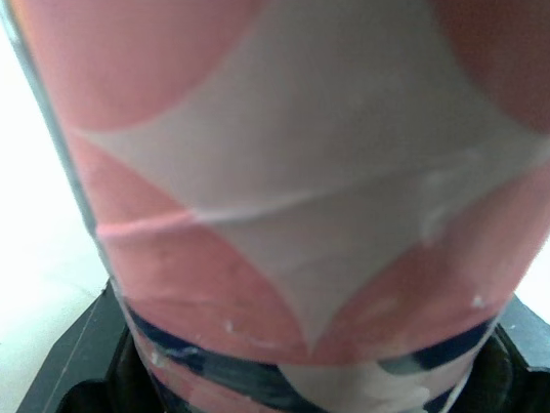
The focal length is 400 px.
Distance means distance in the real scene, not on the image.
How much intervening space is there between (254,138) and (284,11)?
0.012 metres

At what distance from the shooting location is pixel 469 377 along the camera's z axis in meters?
0.067

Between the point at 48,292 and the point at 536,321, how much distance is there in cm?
11.3

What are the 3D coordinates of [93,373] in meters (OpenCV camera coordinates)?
(-0.027, 0.025, 0.059)

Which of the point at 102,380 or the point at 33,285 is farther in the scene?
the point at 33,285

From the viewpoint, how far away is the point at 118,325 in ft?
0.218

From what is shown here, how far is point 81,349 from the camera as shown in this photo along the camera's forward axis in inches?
2.46

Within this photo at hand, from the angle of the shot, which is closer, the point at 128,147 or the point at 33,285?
the point at 128,147

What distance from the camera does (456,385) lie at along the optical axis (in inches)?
2.52

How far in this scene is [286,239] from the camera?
47mm

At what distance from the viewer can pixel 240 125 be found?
0.139ft

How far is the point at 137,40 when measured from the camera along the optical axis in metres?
0.040

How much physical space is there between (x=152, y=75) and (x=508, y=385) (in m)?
0.066

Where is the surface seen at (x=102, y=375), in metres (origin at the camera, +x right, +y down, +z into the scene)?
(-0.026, 0.025, 0.059)

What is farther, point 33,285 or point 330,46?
point 33,285

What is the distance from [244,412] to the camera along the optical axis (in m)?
0.056
